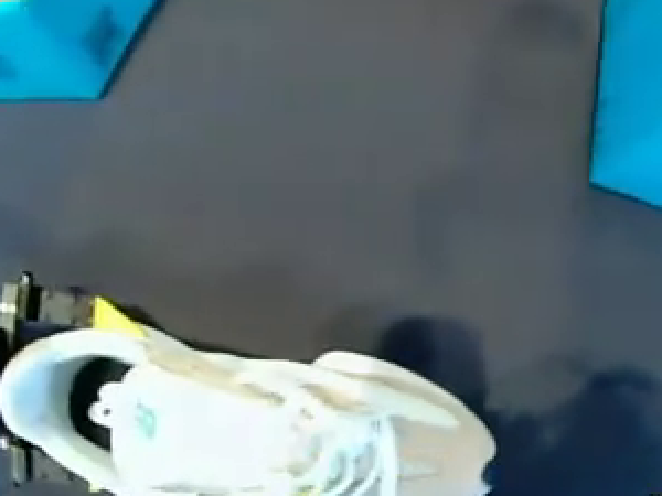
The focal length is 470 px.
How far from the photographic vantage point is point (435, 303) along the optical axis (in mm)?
296

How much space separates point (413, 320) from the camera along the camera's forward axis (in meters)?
0.29

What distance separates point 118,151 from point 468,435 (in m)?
0.33

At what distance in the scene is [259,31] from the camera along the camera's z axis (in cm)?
36.0

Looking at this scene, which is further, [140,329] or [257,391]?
[140,329]

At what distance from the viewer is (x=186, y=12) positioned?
37.6 cm

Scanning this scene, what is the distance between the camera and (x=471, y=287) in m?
0.29

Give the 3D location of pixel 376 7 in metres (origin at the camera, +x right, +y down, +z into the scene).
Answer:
(0.023, -0.203, 0.355)

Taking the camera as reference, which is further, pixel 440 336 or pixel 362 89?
pixel 362 89

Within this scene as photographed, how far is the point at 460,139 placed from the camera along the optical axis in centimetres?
32.0

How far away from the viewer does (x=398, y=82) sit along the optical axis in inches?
13.21

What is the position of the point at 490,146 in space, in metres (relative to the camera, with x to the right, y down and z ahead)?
(0.110, -0.076, 0.317)

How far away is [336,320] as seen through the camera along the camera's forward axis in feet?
0.98

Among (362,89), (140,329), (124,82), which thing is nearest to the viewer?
(140,329)

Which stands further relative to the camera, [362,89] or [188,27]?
[188,27]

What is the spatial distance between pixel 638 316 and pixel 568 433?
102 mm

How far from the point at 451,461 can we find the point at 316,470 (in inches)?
2.77

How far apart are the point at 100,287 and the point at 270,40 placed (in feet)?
0.74

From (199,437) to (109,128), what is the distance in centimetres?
27.4

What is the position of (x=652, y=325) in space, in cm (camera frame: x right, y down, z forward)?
(23.0, 5.0, 27.5)

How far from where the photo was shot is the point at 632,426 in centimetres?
26.0

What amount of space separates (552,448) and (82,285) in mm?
368

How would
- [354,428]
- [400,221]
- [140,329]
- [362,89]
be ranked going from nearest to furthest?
[354,428]
[140,329]
[400,221]
[362,89]
